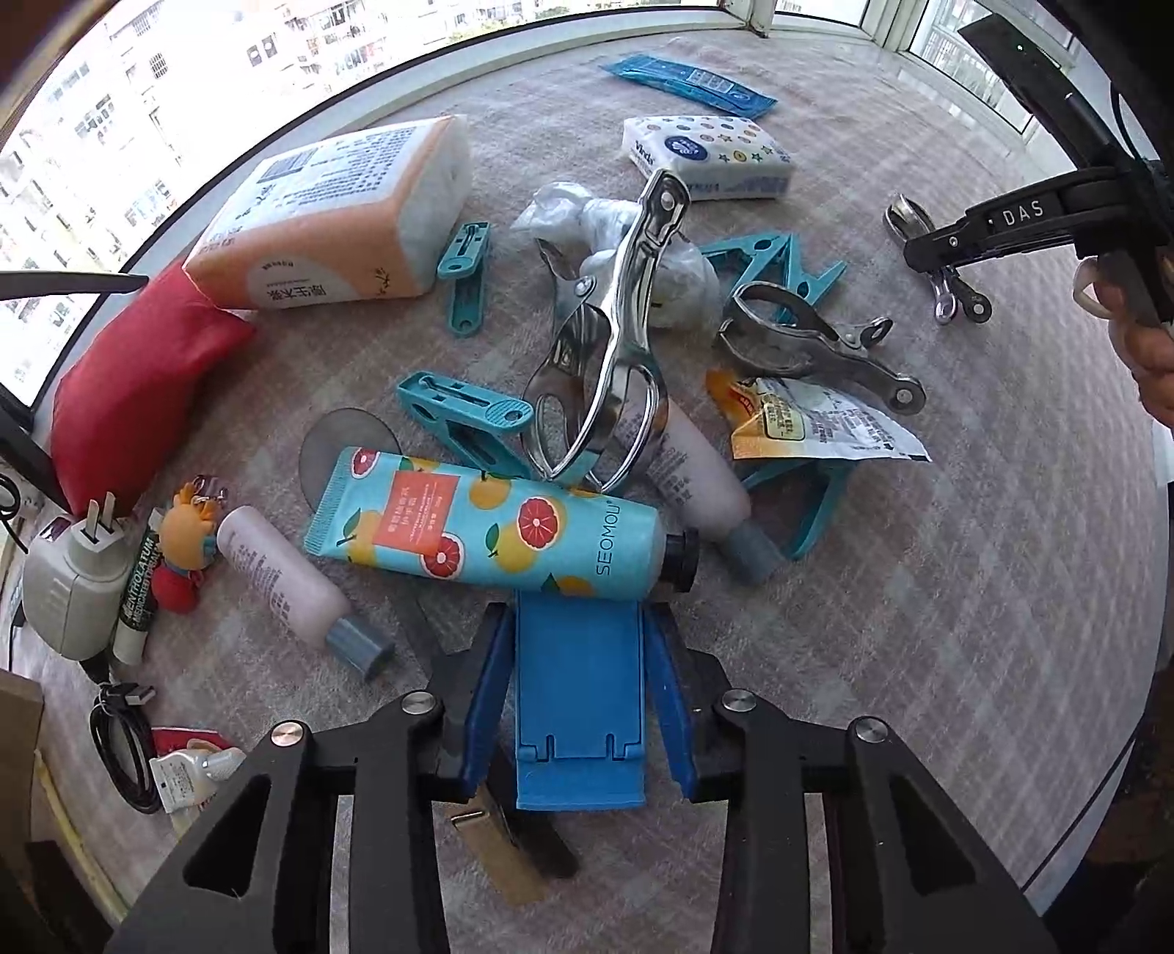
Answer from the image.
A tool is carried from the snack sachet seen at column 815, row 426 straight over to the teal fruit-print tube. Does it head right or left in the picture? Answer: Left
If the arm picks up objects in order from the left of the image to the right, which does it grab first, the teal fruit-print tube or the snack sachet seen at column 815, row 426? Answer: The teal fruit-print tube
